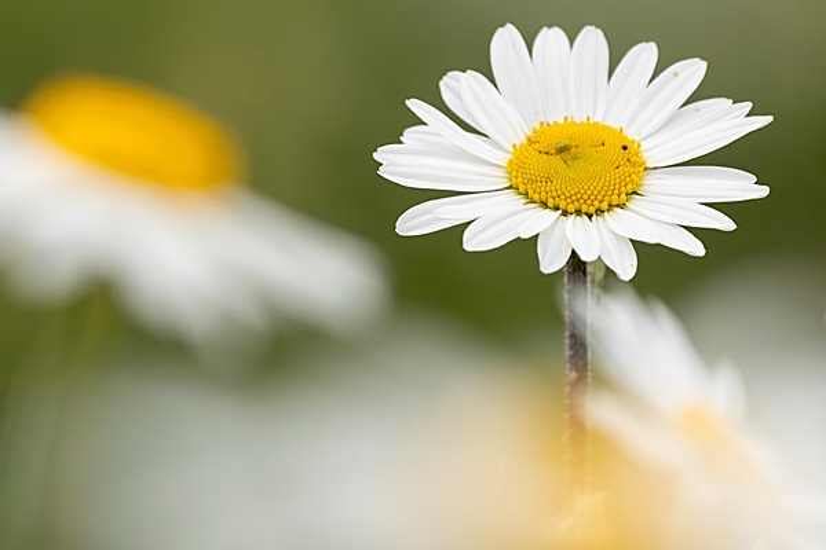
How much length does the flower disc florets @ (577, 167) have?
16 millimetres

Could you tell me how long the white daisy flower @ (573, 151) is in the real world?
46 millimetres

